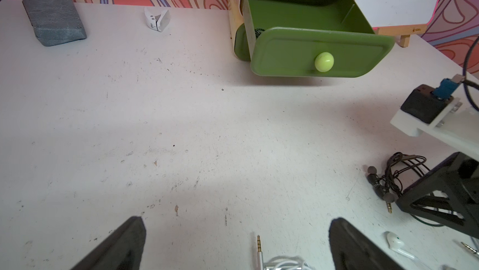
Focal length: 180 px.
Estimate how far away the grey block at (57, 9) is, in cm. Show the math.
Real span ≈ 8.1 cm
Endpoints: (30, 20), (73, 4)
Apparent span = sqrt((73 - 30)^2 + (20 - 4)^2) = 46 px
Distance = focal length * real span / apparent span = 180 * 8.1 / 46 = 31.7 cm
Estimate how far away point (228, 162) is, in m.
0.249
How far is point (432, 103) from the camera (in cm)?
19.4
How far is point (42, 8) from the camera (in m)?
0.329
